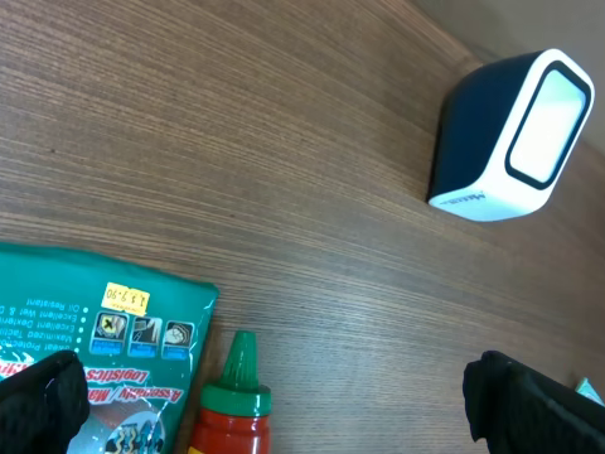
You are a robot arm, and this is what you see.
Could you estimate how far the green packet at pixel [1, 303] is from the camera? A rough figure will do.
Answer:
About 176 mm.
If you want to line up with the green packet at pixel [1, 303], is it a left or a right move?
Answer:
Left.
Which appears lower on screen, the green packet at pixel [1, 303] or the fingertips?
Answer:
The fingertips.
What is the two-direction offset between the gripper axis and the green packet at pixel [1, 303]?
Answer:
Left by 121 mm and down by 35 mm.
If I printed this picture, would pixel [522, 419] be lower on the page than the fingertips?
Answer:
Yes.
